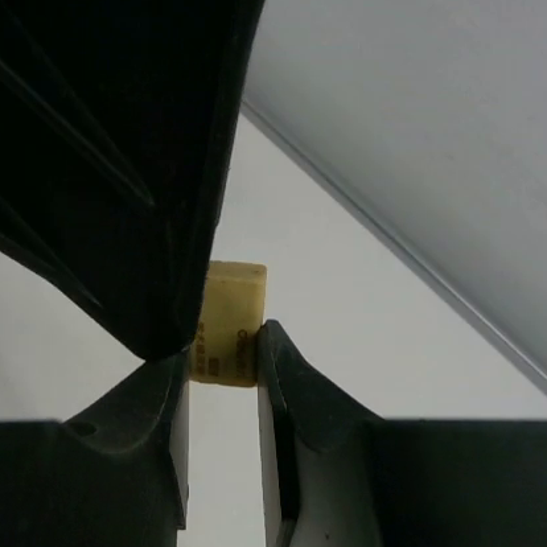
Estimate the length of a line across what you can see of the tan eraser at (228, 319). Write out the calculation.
True size: about 3.3 cm
Opposite edges: (222, 383), (235, 263)
Apparent size = sqrt((235 - 222)^2 + (383 - 263)^2) = 121 px
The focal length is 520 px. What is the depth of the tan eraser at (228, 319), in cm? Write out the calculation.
Depth = focal length * true size / apparent size = 520 * 3.3 / 121 = 14.2 cm
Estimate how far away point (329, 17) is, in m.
0.594
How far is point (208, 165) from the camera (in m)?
0.081
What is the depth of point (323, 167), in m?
0.659
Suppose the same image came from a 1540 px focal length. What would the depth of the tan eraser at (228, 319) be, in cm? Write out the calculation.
Depth = focal length * true size / apparent size = 1540 * 3.3 / 121 = 42.0 cm
